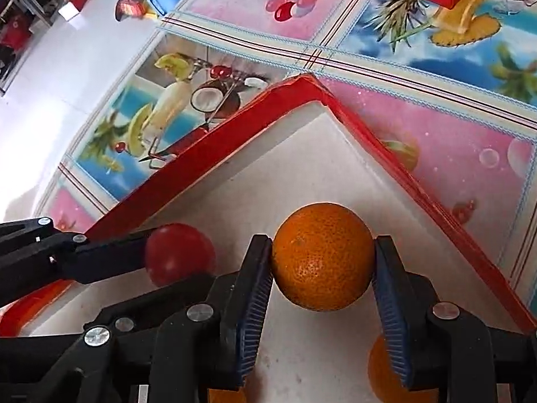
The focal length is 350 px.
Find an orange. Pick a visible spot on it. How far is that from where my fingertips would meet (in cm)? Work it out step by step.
Where the fingertips would meet: at (322, 252), depth ≈ 12.9 cm
Orange: at (323, 256), depth ≈ 10.1 cm
Forward = object depth − fingertip depth = 10.1 − 12.9 = -2.8 cm
Right of the fingertips ≈ 0.0 cm
Down from the fingertips ≈ -0.6 cm
Distance = √(forward² + right² + down²) = √((-2.8)² + 0.0² + (-0.6)²) = 2.9 cm
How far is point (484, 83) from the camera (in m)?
0.169
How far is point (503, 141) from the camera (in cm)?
15.2
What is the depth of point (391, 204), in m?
0.153
